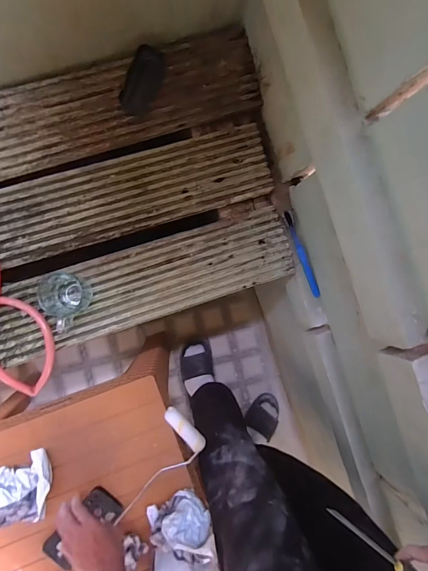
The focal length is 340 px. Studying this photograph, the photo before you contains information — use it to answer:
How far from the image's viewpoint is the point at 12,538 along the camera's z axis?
0.676 m

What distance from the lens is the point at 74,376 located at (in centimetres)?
115.0

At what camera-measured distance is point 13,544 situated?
0.681 meters

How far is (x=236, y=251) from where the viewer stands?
2.195ft

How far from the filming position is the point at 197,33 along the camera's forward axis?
0.602 meters

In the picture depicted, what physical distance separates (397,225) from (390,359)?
184 mm

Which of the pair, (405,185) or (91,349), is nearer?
(405,185)

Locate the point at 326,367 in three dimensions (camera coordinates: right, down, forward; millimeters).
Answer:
(232, 168, 701)

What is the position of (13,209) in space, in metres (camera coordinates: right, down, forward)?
(-0.363, -0.138, 0.614)

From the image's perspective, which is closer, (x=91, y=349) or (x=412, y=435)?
(x=412, y=435)

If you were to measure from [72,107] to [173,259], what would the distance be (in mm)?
319

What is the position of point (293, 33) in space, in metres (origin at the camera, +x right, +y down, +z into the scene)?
(0.101, -0.318, 0.428)

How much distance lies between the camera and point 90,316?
0.630m

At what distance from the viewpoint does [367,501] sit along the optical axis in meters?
0.712

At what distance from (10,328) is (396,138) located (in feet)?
2.186

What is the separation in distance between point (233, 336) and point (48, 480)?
0.718 meters

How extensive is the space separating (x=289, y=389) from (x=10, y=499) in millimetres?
843

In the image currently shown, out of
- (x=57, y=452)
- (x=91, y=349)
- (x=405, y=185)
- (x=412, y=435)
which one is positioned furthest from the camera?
(x=91, y=349)

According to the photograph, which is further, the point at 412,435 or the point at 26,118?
the point at 26,118

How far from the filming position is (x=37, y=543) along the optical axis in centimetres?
70.7

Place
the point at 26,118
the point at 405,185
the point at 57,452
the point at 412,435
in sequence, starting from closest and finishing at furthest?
the point at 405,185 → the point at 412,435 → the point at 26,118 → the point at 57,452

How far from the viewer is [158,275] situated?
65.7 cm

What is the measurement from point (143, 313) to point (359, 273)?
38.7cm
